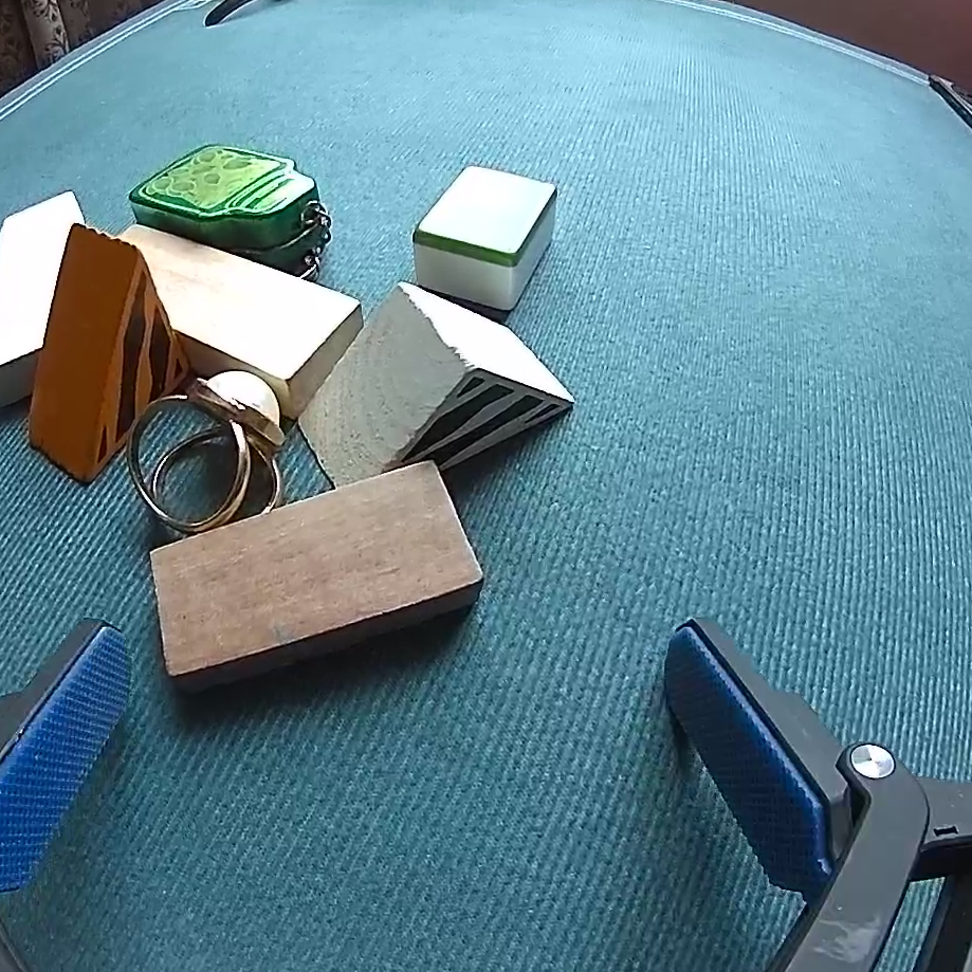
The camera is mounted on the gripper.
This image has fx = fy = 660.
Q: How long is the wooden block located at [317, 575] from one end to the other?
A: My estimate is 59 mm.
